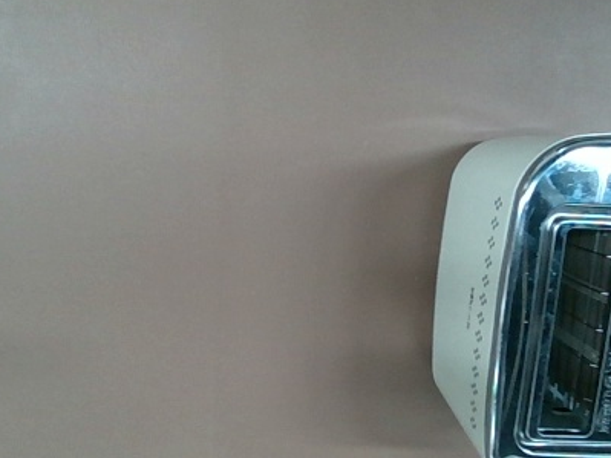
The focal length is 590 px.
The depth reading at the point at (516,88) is 534 millimeters.
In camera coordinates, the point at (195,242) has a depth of 542 millimeters.
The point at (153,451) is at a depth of 569 millimeters.
